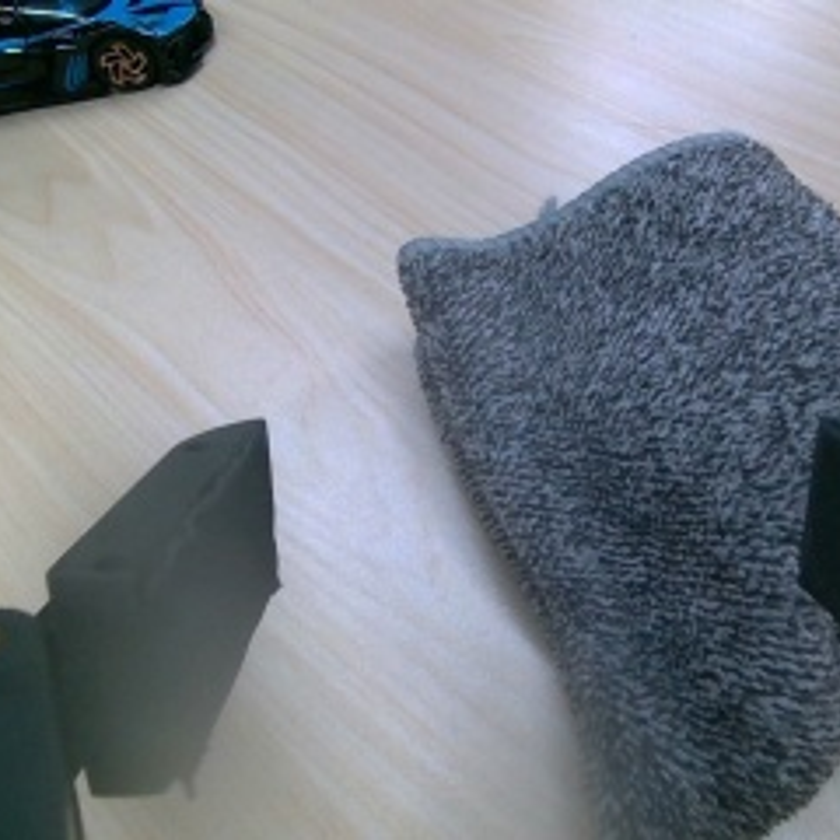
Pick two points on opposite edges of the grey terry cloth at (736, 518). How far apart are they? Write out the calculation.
True size ≈ 13.2 cm
Edge pixels: (600, 184), (836, 761)
Apparent size = √((836 - 600)² + (761 - 184)²) = 623 px
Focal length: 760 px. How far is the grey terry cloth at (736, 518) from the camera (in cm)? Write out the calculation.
Distance = focal length · true size / apparent size = 760 · 13.2 / 623 = 16.1 cm
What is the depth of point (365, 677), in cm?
16.4
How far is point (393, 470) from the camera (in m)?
0.193
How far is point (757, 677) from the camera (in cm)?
12.4
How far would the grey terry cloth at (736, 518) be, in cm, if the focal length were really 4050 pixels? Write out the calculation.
Distance = focal length · true size / apparent size = 4050 · 13.2 / 623 = 85.8 cm
